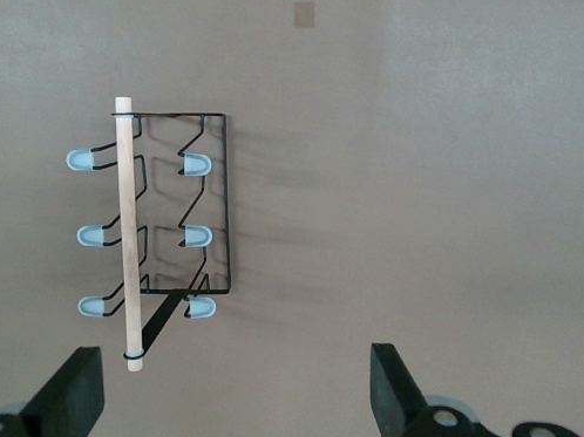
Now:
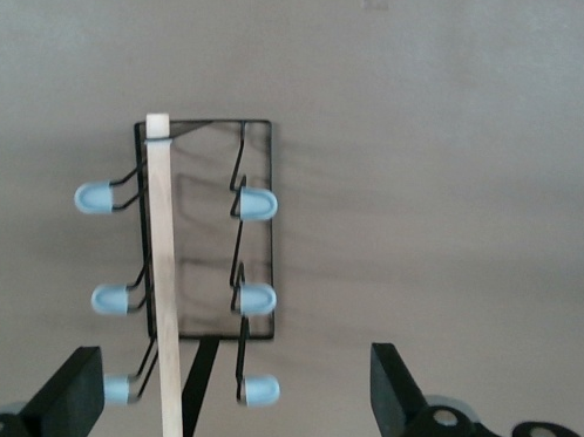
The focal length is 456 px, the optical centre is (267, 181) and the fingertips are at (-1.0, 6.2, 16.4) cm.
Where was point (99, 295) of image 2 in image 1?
[82, 232]
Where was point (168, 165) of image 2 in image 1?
[130, 133]
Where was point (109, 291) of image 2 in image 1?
[89, 229]
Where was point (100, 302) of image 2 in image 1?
[83, 237]
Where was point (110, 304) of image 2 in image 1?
[90, 237]
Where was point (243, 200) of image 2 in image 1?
[186, 162]
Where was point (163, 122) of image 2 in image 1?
[127, 102]
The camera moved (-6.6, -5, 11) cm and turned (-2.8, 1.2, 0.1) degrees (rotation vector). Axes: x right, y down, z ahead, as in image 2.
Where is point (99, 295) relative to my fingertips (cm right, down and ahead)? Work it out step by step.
Match in image 1: (82, 232)
Lens distortion: small
Without the rotation = (82, 232) rotated by (2.8, -1.2, -0.1) degrees = (72, 210)
Parallax in y = 210 - 295 = -85 px
Pixels from centre = 210 - 181 = 29 px
Depth = (focal length * move down - pixels from centre * move ahead) / parallax = (456 * (-5) - 29 * 11) / (-85) = (-2280 - 319) / (-85) = -2599 / (-85) = 30.6 cm
Right of the camera = (x - centre x) * depth / focal length = (99 - 267) * 30.6 / 456 = -11.3 cm
Down from the camera = (y - centre y) * depth / focal length = (295 - 181) * 30.6 / 456 = 7.7 cm
From the fingertips = (right, down, depth) - fingertips = (-11.3, 7.7, 30.6) - (-1.0, 6.2, 16.4) = (-10.3, 1.5, 14.2) cm
Between the fingers? no
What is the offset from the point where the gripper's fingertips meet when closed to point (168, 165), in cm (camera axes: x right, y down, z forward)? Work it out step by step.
Match in image 1: (130, 133)
Lens distortion: small
Without the rotation = (130, 133) rotated by (2.8, -1.2, -0.1) degrees = (118, 110)
Parallax in y = 110 - 165 = -55 px
Pixels from centre = 110 - 181 = -71 px
Depth = (focal length * move down - pixels from centre * move ahead) / parallax = (456 * (-5) - (-71) * 11) / (-55) = (-2280 - (-781)) / (-55) = -1499 / (-55) = 27.3 cm
Right of the camera = (x - centre x) * depth / focal length = (168 - 267) * 27.3 / 456 = -5.9 cm
Down from the camera = (y - centre y) * depth / focal length = (165 - 181) * 27.3 / 456 = -1.0 cm
From the fingertips = (right, down, depth) - fingertips = (-5.9, -1.0, 27.3) - (-1.0, 6.2, 16.4) = (-4.9, -7.2, 10.9) cm
Between the fingers? no
